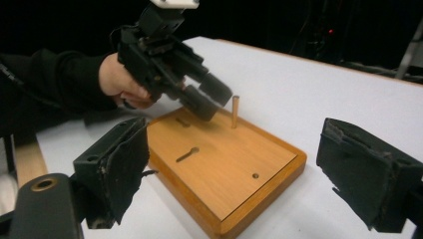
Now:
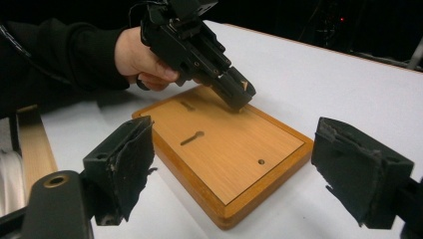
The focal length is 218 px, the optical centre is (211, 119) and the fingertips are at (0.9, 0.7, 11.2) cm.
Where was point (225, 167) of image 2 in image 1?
[221, 183]
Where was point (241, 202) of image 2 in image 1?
[237, 217]
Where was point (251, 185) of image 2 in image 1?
[246, 200]
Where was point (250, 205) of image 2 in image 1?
[246, 220]
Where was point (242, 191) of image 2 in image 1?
[238, 206]
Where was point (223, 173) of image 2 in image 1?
[219, 189]
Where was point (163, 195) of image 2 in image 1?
[160, 212]
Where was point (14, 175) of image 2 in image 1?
[6, 198]
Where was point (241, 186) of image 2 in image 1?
[236, 201]
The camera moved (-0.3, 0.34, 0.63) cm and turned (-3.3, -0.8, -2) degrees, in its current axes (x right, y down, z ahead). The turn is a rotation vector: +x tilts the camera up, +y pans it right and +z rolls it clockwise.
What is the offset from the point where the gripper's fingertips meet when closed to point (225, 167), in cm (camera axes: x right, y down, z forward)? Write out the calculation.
Same point in image 1: (221, 183)
Lens distortion: small
Corrected for the turn = (221, 183) rotated by (3.3, 0.8, 2) degrees = (222, 170)
Parallax in x = 222 - 225 = -3 px, too small to triangulate
Estimated depth: about 18.8 cm
Right of the camera = (x - centre x) * depth / focal length = (225 - 211) * 18.8 / 218 = 1.2 cm
Down from the camera = (y - centre y) * depth / focal length = (167 - 119) * 18.8 / 218 = 4.1 cm
Offset = (right, down, depth) - fingertips = (1.2, 4.1, 18.8) - (0.9, 0.7, 11.2) = (0.3, 3.4, 7.6) cm
Between the fingers? no
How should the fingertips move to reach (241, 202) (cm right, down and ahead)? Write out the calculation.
Same point in image 1: (237, 217)
Lens distortion: small
Corrected for the turn = (237, 217) rotated by (3.3, 0.8, 2) degrees = (236, 203)
Parallax in x = 236 - 241 = -5 px, too small to triangulate
Estimated depth: about 16.1 cm
Right of the camera = (x - centre x) * depth / focal length = (241 - 211) * 16.1 / 218 = 2.2 cm
Down from the camera = (y - centre y) * depth / focal length = (202 - 119) * 16.1 / 218 = 6.1 cm
Offset = (right, down, depth) - fingertips = (2.2, 6.1, 16.1) - (0.9, 0.7, 11.2) = (1.3, 5.4, 4.9) cm
Between the fingers? no
